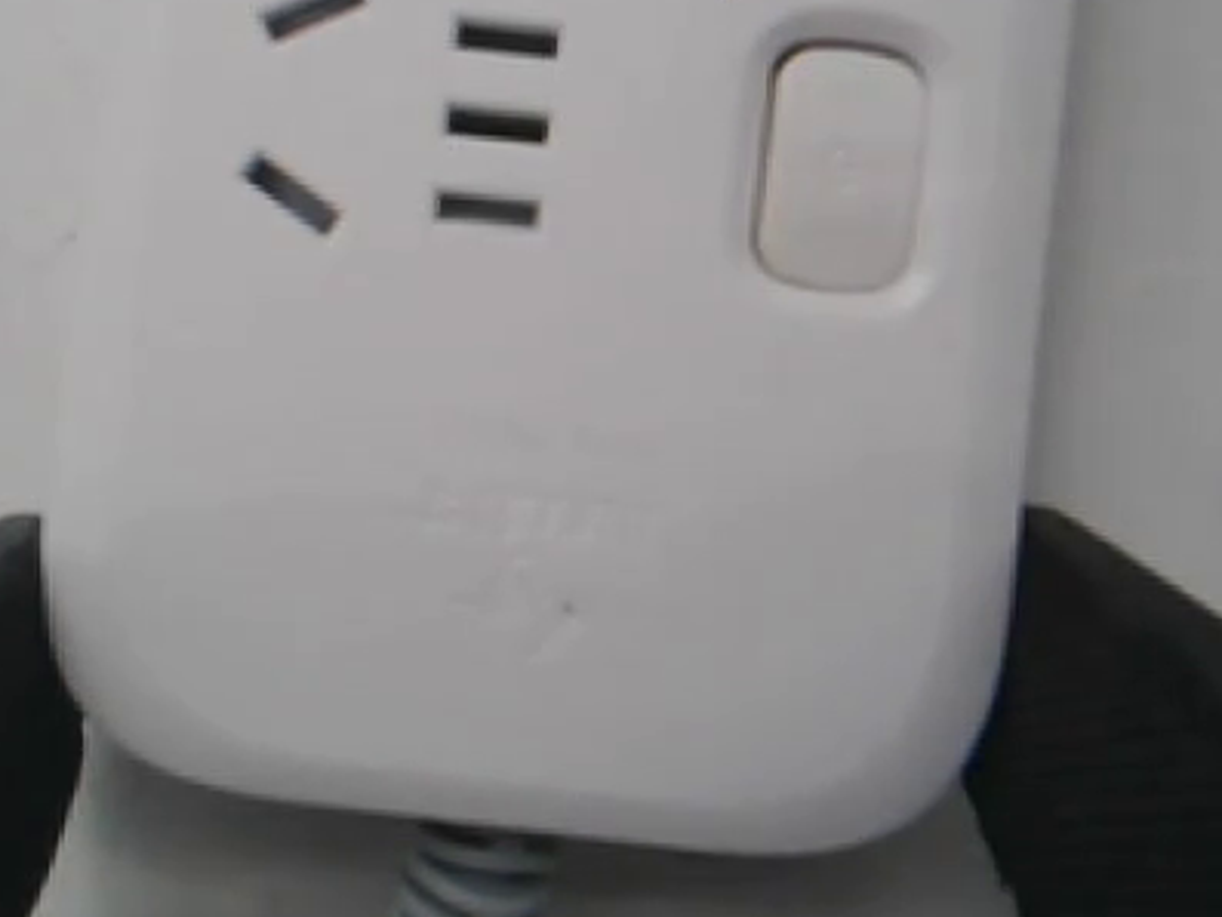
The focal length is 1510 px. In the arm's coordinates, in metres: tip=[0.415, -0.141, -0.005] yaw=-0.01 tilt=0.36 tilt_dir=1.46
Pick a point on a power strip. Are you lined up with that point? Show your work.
Power strip: pixel (546, 469)
Going straight down, the gripper lands at: (532, 682)
Gap right in the image ~ 0.000 m
Gap up in the image ~ 0.019 m
Image right, in the arm's axes = (cos(yaw), sin(yaw)) = (cos(-0.01), sin(-0.01)) = (1.000, -0.010)
Image up, in the arm's axes = (-sin(yaw), cos(yaw)) = (0.010, 1.000)
Move = gap right * image right + gap up * image up = 0.000 * (1.000, -0.010) + 0.019 * (0.010, 1.000) = (0.000, 0.019) m
Target = tip + move = (0.415, -0.141) + (0.000, 0.019) = (0.415, -0.122) m
Distance to move = sqrt(0.000**2 + 0.019**2) = 0.019 m
Lined up (within 0.02 m)? 0.019 < 0.02, so yes
